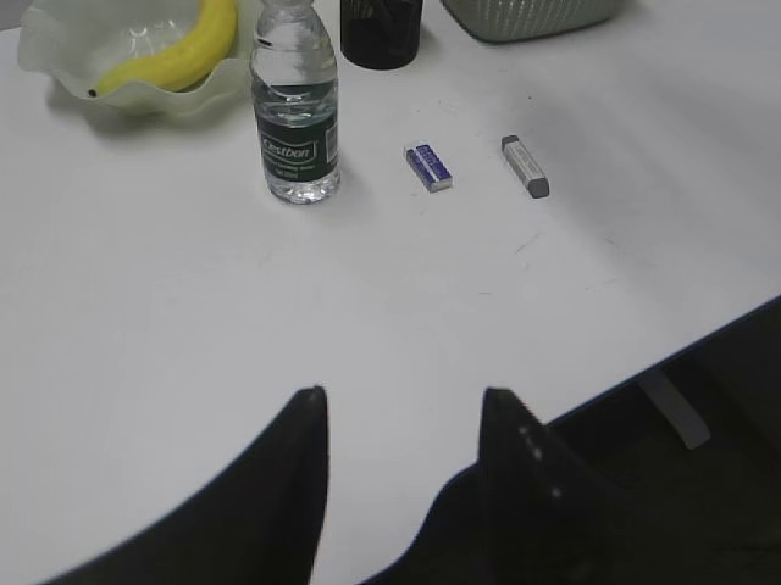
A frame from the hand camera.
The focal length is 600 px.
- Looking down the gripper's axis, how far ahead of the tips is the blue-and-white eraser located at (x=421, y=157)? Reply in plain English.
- The forward offset of the blue-and-white eraser located at (x=421, y=157) from the gripper's fingertips along the gripper's pointing direction is 38.8 cm.
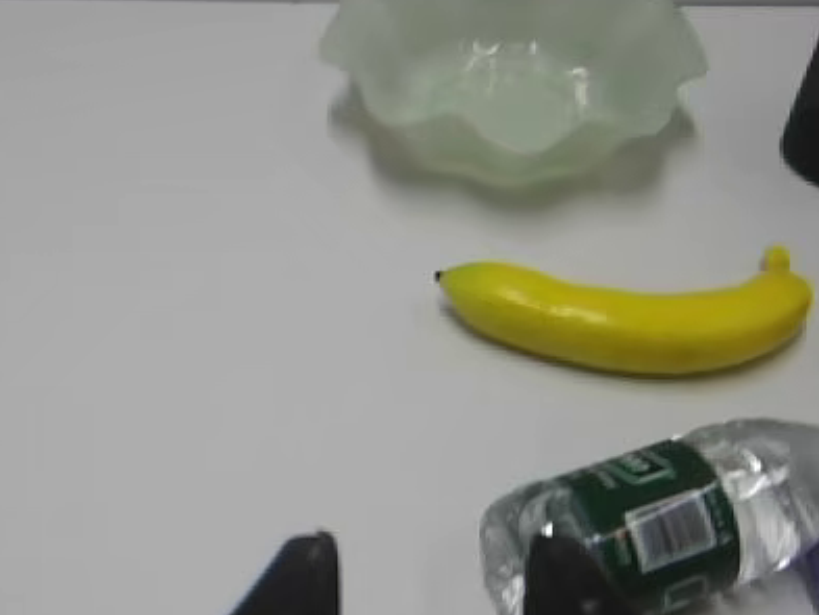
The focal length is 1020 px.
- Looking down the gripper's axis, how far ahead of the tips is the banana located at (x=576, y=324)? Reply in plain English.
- The forward offset of the banana located at (x=576, y=324) from the gripper's fingertips along the gripper's pointing direction is 33.4 cm.
